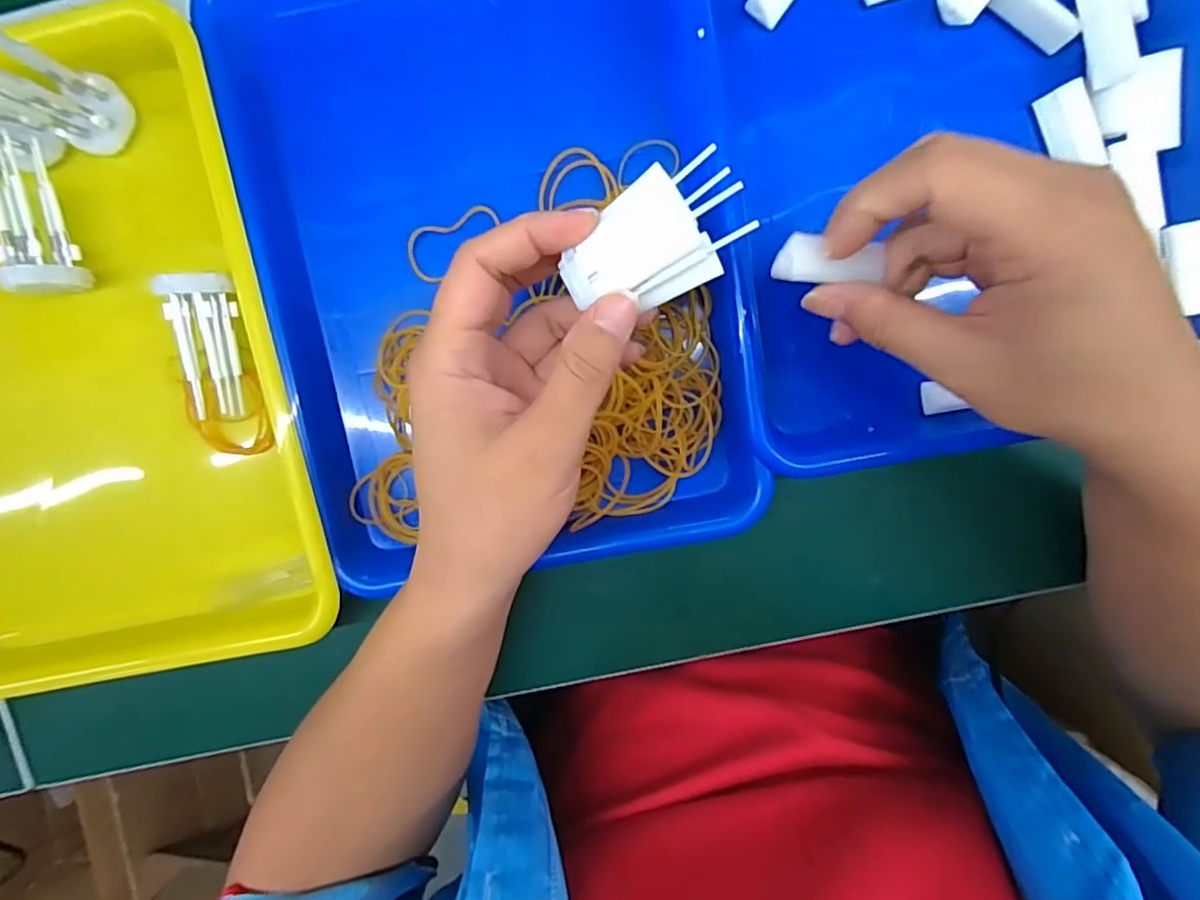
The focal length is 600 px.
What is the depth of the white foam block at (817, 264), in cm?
24.8
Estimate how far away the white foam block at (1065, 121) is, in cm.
30.4
